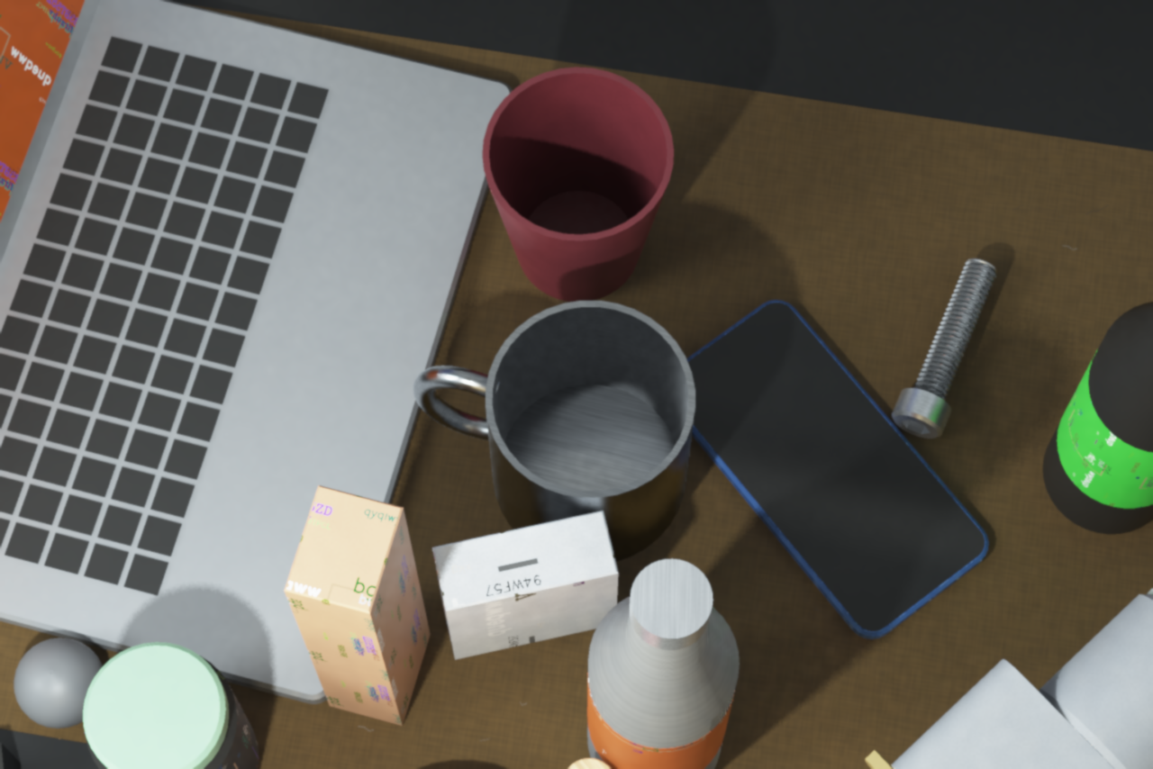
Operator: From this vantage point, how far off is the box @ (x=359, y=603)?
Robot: 38.6 in
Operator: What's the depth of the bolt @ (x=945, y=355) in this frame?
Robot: 47.2 in
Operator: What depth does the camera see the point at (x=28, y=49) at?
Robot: 48.5 in
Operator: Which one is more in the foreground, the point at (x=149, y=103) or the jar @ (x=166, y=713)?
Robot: the jar @ (x=166, y=713)
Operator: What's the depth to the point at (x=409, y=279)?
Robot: 48.1 in
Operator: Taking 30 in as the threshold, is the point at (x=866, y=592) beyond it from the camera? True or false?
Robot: true
